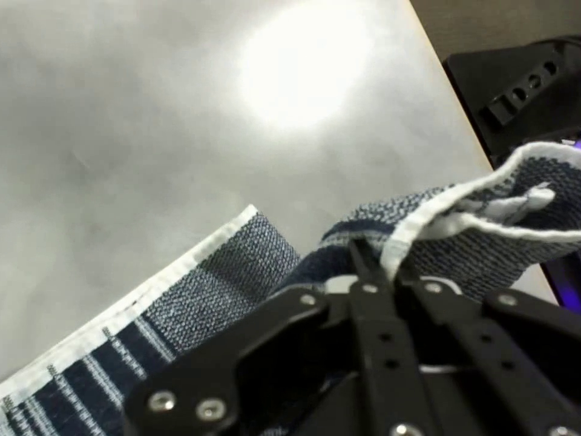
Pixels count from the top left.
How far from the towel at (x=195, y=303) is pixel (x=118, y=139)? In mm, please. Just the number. 142
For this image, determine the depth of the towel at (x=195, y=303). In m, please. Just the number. 0.324
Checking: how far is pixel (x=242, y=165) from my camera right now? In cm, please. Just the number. 38.2
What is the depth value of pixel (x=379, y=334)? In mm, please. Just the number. 98
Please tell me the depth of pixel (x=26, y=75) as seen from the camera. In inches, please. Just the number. 13.4
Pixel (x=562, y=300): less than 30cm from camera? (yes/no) No
